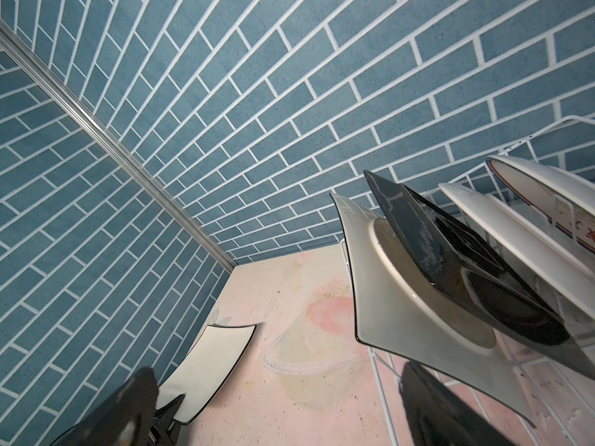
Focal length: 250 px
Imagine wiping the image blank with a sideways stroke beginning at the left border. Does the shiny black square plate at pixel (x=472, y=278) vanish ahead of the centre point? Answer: no
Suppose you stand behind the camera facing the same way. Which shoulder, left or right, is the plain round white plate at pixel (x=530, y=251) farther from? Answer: left
